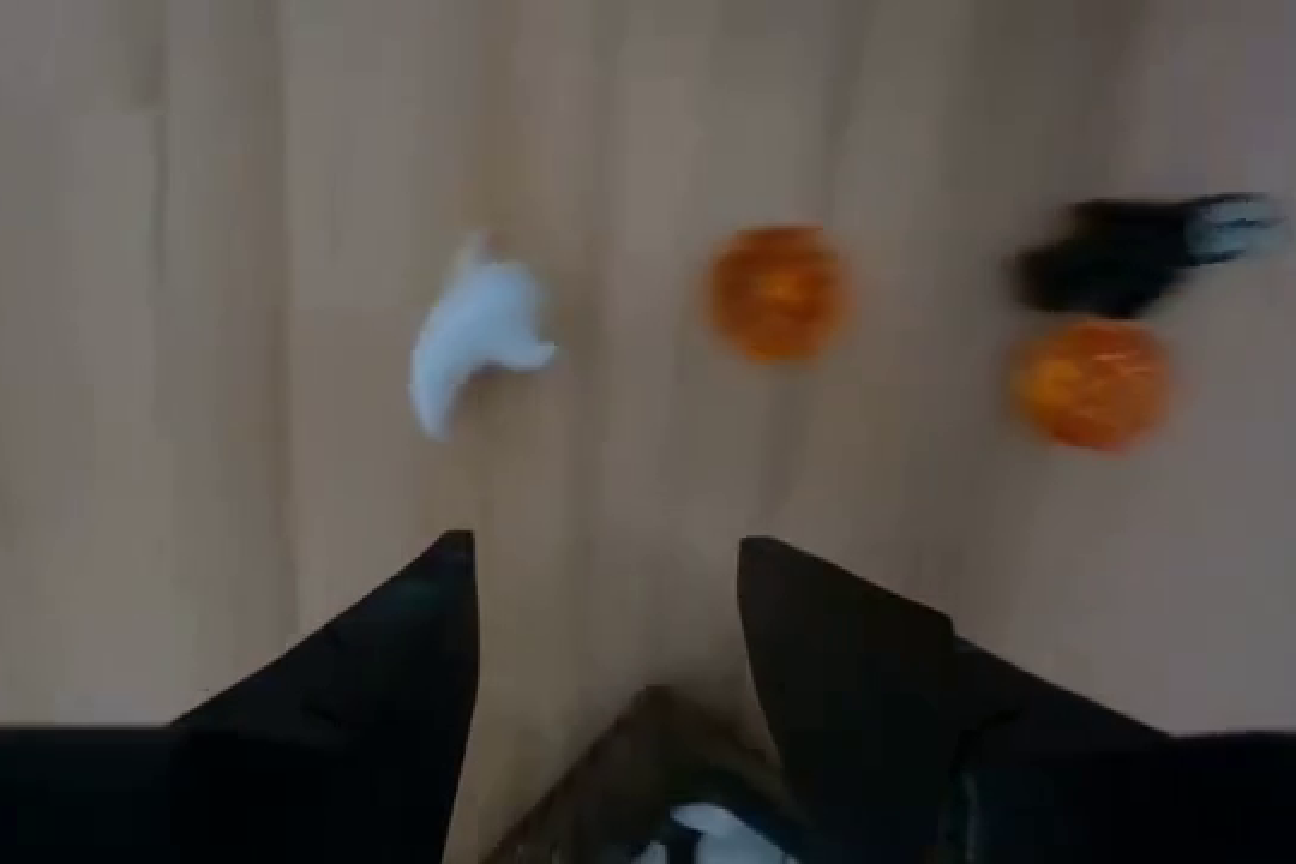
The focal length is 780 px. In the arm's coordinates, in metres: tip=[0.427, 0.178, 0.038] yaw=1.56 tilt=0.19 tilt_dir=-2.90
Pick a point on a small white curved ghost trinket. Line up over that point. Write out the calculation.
Small white curved ghost trinket: at (483, 322)
Going straight down, the gripper lands at: (624, 508)
Error right in the image: about -0.025 m
Error up in the image: about 0.035 m
Image right, in the arm's axes = (cos(yaw), sin(yaw)) = (cos(1.56), sin(1.56)) = (0.011, 1.000)
Image up, in the arm's axes = (-sin(yaw), cos(yaw)) = (-1.000, 0.011)
Move = error right * image right + error up * image up = -0.025 * (0.011, 1.000) + 0.035 * (-1.000, 0.011) = (-0.035, -0.025) m
Goal = tip + move = (0.427, 0.178) + (-0.035, -0.025) = (0.392, 0.153) m
Distance to move = sqrt((-0.035)^2 + (-0.025)^2) = 0.043 m
Lined up before moving (within 0.02 m)? 0.043 >= 0.02, so no
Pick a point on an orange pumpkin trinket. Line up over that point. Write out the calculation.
Orange pumpkin trinket: at (776, 279)
Going straight down, the gripper lands at: (624, 508)
Error right in the image: about 0.025 m
Error up in the image: about 0.042 m
Image right, in the arm's axes = (cos(yaw), sin(yaw)) = (cos(1.56), sin(1.56)) = (0.011, 1.000)
Image up, in the arm's axes = (-sin(yaw), cos(yaw)) = (-1.000, 0.011)
Move = error right * image right + error up * image up = 0.025 * (0.011, 1.000) + 0.042 * (-1.000, 0.011) = (-0.042, 0.025) m
Goal = tip + move = (0.427, 0.178) + (-0.042, 0.025) = (0.385, 0.203) m
Distance to move = sqrt((-0.042)^2 + 0.025^2) = 0.049 m
Lined up before moving (within 0.02 m)? 0.049 >= 0.02, so no
